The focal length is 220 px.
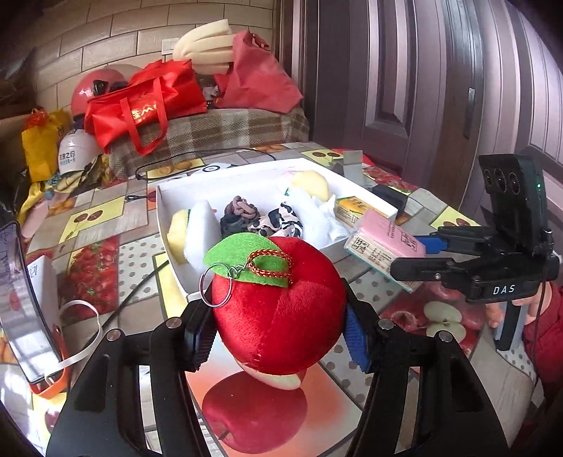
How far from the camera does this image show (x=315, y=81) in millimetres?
704

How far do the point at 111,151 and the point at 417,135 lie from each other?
1015 millimetres

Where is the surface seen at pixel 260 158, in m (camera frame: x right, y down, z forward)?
(-0.049, -0.194, 0.563)

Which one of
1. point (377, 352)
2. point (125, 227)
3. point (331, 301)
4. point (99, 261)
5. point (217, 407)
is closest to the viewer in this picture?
point (377, 352)

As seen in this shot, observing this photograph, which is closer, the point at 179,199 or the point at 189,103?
the point at 179,199

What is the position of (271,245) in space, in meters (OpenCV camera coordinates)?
(-0.003, 0.007, 0.098)

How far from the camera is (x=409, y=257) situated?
14.8cm

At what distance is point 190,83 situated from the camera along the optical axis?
1.789ft

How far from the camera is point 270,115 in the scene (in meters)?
0.680

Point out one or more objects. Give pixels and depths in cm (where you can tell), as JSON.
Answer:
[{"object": "white sponge", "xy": [202, 229], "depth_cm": 20.4}, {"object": "white strap", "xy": [81, 337]}, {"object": "red plush apple", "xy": [277, 302], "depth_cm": 8.2}, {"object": "phone", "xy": [21, 302]}, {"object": "white box", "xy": [165, 225]}]

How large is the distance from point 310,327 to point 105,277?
0.268 meters

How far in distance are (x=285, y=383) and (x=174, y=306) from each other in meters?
0.129

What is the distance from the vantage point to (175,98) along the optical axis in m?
0.508

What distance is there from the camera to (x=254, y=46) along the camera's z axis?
54.9cm

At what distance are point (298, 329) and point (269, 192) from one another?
0.335 meters

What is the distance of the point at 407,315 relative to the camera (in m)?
0.186

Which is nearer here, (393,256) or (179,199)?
(393,256)

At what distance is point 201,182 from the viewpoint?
359 millimetres
